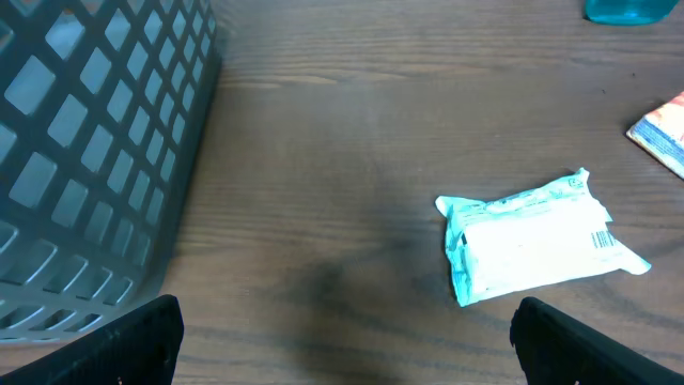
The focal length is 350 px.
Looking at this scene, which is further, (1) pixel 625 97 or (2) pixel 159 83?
(1) pixel 625 97

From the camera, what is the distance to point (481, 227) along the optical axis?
244mm

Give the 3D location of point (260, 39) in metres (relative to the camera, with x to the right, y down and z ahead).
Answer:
(-0.103, -0.185, 0.415)

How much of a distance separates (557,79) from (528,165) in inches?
4.39

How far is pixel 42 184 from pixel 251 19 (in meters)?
0.357

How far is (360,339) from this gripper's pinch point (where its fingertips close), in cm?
16.0

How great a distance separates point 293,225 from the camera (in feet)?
0.945

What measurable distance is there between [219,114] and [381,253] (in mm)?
222

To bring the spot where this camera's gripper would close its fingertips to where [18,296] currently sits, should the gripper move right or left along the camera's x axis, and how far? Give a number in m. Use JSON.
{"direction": "left", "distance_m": 0.138}

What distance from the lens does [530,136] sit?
308 mm

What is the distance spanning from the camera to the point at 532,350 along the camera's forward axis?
86mm

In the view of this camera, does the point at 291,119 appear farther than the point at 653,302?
Yes

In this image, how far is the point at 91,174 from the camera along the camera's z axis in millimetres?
183

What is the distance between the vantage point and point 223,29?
43.3 centimetres

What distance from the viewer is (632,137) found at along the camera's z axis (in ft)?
0.961

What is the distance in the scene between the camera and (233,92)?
373mm

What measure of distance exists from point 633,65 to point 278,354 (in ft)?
1.371

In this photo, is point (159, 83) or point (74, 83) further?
point (159, 83)

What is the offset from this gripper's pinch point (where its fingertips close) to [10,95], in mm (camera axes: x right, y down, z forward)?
(-135, -73, 44)

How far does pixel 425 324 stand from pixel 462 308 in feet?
0.093

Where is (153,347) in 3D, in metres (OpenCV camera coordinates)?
(-0.048, 0.038, 0.086)

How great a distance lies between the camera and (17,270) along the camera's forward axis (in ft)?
0.474

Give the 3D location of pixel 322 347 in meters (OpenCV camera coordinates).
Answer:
(-0.016, 0.107, 0.240)

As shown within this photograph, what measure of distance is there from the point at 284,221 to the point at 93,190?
0.137 meters

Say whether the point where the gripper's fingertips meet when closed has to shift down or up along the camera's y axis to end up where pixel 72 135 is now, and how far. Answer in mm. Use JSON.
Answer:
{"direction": "up", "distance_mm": 62}

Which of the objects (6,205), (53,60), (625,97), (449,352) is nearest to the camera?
(6,205)

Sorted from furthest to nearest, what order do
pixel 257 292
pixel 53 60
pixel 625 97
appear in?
pixel 625 97 > pixel 257 292 > pixel 53 60
